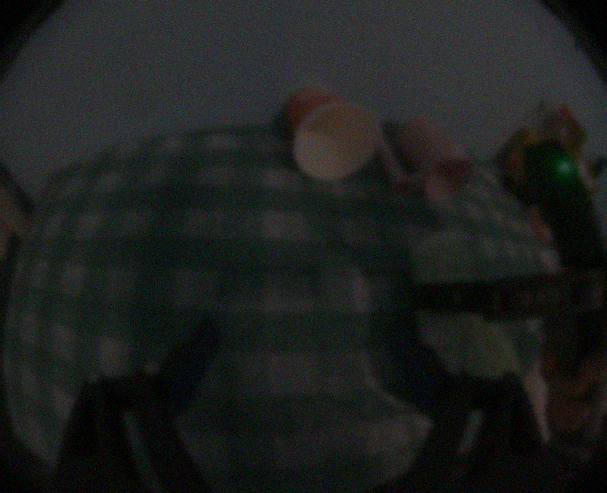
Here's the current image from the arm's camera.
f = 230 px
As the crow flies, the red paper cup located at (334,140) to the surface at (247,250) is one hundred sixty-eight millimetres.
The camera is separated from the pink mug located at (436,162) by two hundred nine millimetres.
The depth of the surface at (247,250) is one hundred eighty-one millimetres.
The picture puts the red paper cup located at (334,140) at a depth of two hundred forty-nine millimetres.
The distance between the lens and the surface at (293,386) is one hundred forty-one millimetres.
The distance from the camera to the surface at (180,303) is one hundred fifty-three millimetres.
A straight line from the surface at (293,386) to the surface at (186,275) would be one hundred thirteen millimetres long.
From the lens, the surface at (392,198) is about two hundred forty millimetres away.
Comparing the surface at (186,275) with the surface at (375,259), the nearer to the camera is the surface at (186,275).
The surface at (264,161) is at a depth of two hundred thirty-two millimetres.
